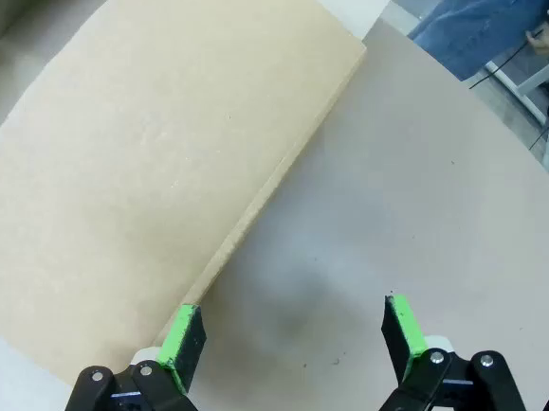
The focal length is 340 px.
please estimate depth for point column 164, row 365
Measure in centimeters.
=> 9.7 centimeters
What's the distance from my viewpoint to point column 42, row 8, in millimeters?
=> 266 millimeters
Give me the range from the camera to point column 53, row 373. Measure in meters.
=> 0.123 meters
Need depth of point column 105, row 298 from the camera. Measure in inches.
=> 5.2 inches
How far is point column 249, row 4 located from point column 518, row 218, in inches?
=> 12.6 inches
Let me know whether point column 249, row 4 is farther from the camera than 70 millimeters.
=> Yes
